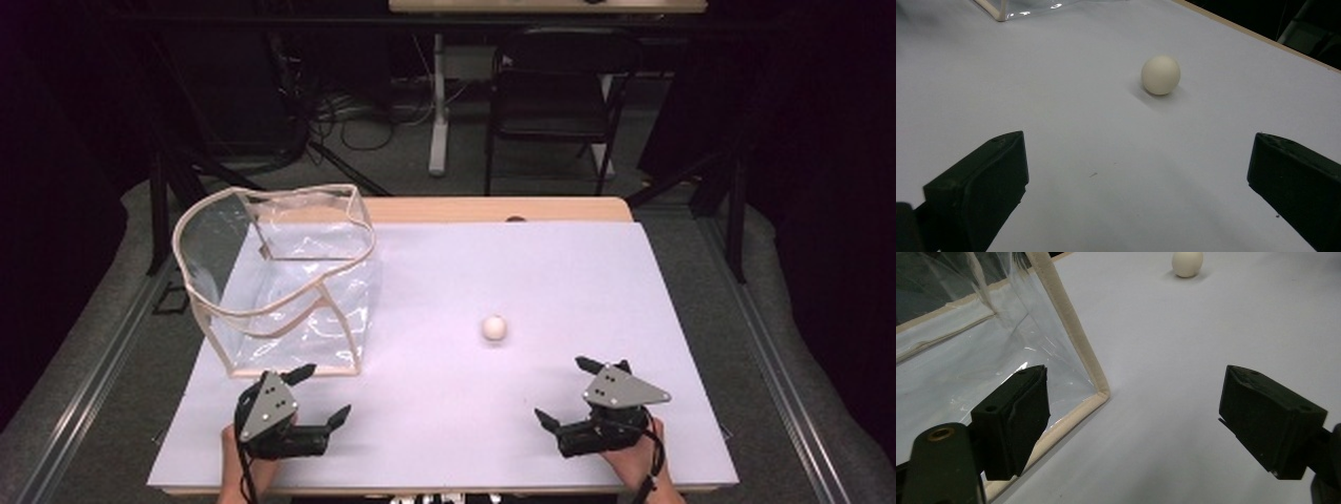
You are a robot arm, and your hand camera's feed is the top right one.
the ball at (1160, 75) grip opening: 4 cm
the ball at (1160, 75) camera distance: 22 cm
